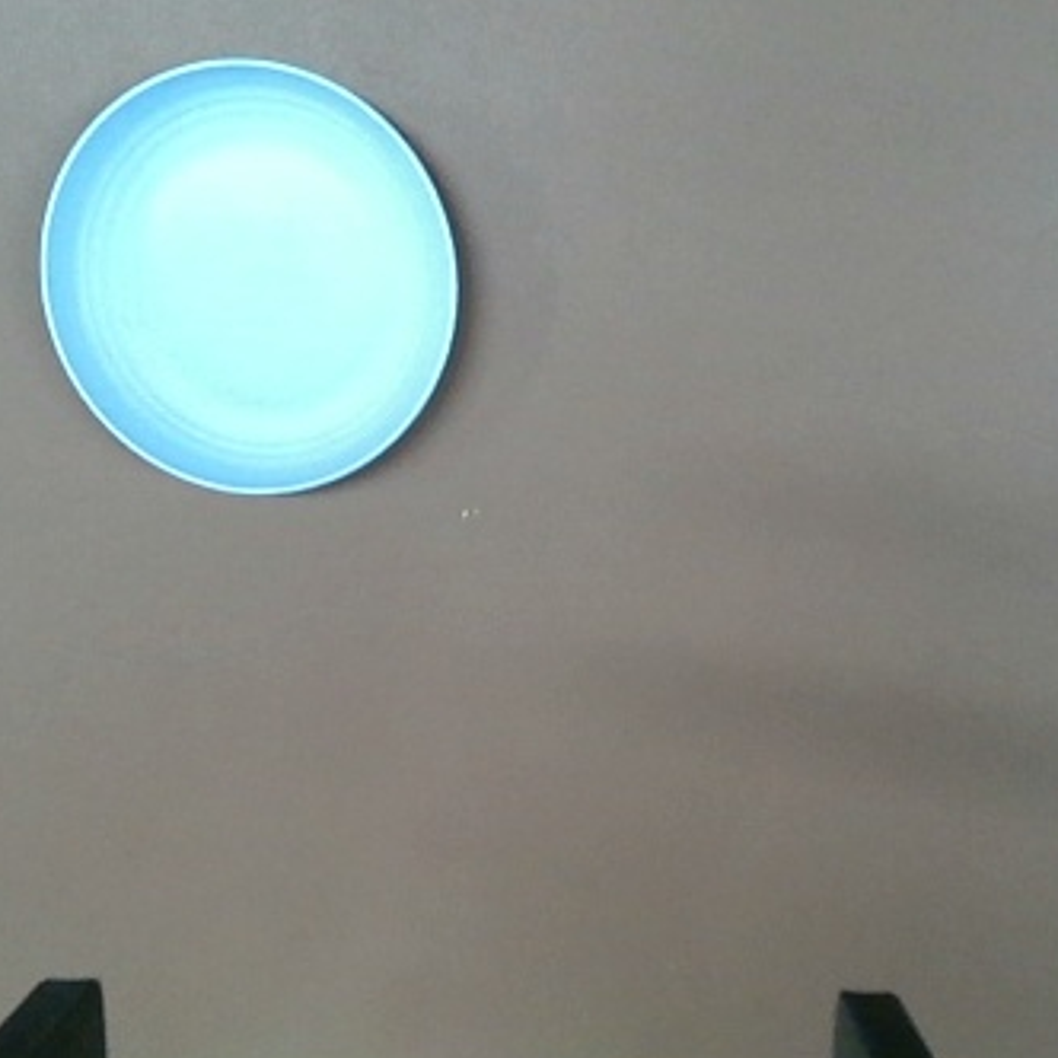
Would you mind estimating how wide the blue plate at [253, 294] is?
approximately 19.6 centimetres

depth of the blue plate at [253, 294]
approximately 59.8 centimetres

